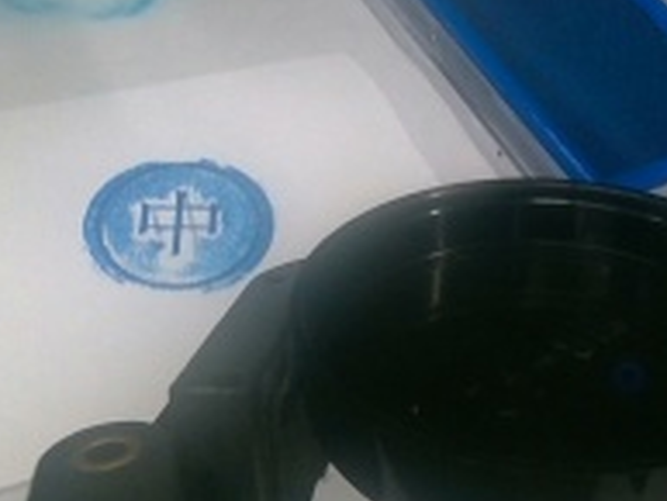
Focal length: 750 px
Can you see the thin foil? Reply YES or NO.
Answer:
NO
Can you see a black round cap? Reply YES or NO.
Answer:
YES
